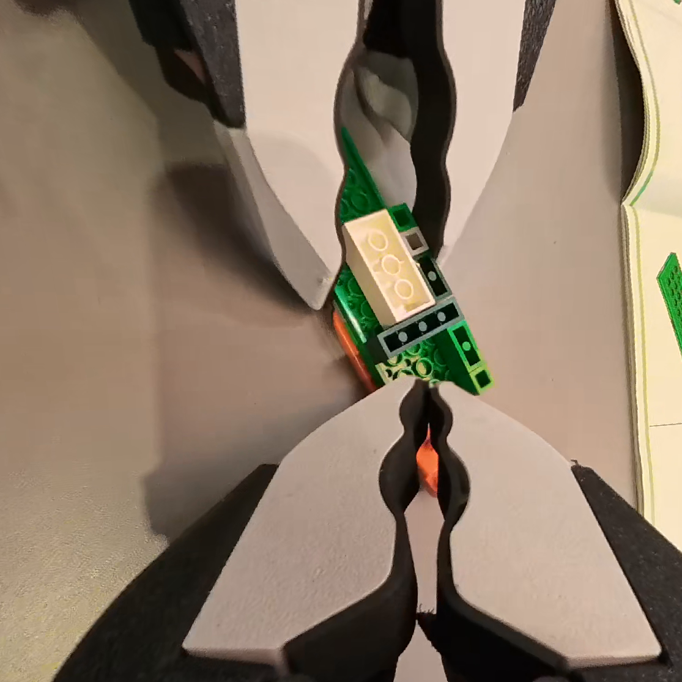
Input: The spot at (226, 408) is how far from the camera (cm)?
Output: Approx. 15.3 centimetres
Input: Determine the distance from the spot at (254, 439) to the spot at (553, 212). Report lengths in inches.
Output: Approx. 6.0 inches
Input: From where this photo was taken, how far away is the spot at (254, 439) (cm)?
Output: Approx. 15.4 centimetres
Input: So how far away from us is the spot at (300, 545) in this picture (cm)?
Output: Approx. 7.6 centimetres
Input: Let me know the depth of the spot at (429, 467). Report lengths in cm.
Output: Approx. 15.9 centimetres
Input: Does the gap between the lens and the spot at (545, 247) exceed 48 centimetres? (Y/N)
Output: N
